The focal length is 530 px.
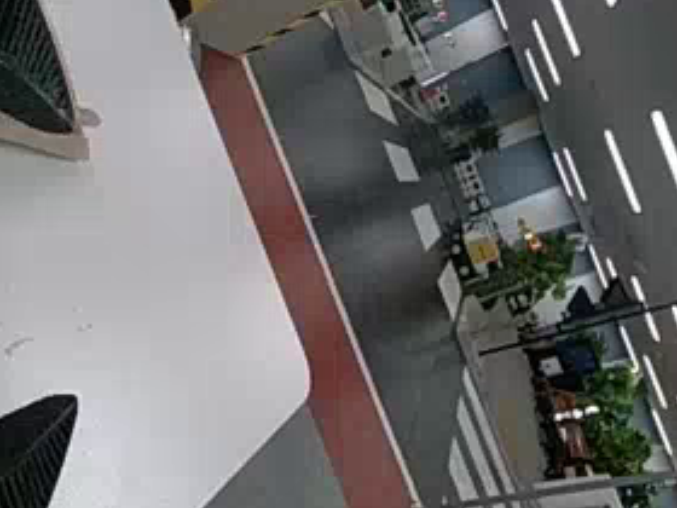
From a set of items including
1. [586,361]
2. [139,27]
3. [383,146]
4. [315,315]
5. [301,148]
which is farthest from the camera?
[586,361]

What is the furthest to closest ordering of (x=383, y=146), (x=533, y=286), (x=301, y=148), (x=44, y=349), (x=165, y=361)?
(x=533, y=286) > (x=383, y=146) > (x=301, y=148) > (x=165, y=361) > (x=44, y=349)

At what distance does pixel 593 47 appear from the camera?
269.44 inches

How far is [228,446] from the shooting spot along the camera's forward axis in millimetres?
383

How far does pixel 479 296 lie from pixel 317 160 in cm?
540.6

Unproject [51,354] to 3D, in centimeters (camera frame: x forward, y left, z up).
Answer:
(27.0, 15.6, -5.5)

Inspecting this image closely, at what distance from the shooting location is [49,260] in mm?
291

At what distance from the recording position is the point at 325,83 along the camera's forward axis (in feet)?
16.53

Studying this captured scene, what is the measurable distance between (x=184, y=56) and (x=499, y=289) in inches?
331.69

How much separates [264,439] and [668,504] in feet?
39.84

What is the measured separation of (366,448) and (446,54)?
37.228 ft

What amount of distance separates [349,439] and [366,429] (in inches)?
10.54

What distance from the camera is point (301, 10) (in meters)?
2.73

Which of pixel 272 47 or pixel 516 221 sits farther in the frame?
pixel 516 221

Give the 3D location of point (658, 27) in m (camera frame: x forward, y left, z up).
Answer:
(4.788, -2.709, 1.928)

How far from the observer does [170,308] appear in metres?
0.38

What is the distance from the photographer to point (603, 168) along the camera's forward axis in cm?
886.0

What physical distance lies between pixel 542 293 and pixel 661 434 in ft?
15.65

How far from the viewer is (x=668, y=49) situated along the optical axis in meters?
4.79

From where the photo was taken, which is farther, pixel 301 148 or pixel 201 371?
pixel 301 148

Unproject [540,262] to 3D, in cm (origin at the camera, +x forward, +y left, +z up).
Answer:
(873.4, -317.9, -14.1)

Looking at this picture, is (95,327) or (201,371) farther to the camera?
(201,371)

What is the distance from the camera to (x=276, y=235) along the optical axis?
9.001 feet
